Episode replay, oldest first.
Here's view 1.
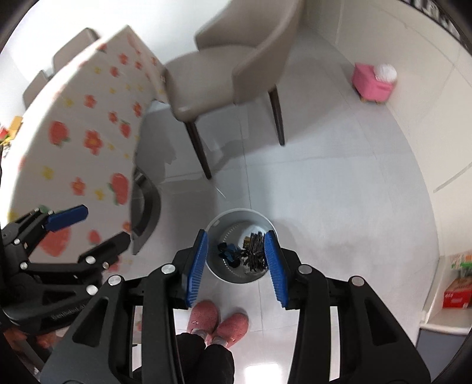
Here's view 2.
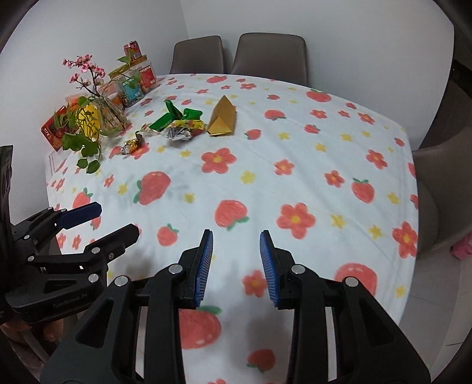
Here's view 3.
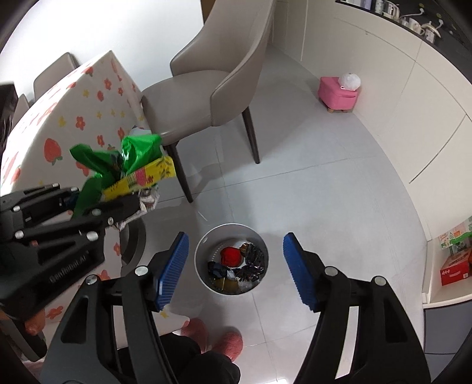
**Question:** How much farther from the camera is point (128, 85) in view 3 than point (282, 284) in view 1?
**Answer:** 44.5 cm

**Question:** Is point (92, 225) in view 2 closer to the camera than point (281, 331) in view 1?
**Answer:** yes

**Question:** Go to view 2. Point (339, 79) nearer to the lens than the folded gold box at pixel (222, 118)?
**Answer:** no

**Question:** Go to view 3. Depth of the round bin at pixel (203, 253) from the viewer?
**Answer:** 61.7 cm

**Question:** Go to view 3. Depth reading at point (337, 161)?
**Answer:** 98.6 cm

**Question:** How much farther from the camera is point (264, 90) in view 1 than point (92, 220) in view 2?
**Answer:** 24.2 cm

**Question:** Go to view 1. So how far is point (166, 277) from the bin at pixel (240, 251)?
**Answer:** 67.1 cm

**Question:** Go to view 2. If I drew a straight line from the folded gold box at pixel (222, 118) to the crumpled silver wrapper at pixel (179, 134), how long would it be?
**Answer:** 9.3 cm

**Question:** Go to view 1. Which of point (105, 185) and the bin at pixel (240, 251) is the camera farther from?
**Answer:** the bin at pixel (240, 251)

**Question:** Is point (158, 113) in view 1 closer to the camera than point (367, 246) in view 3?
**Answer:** no

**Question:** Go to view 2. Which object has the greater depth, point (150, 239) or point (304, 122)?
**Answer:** point (304, 122)

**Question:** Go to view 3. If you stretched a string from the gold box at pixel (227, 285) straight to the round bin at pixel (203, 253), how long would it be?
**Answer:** 17.1 cm

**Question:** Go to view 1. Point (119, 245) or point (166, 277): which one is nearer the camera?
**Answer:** point (166, 277)

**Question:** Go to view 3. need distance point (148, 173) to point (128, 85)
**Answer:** 63.9 cm

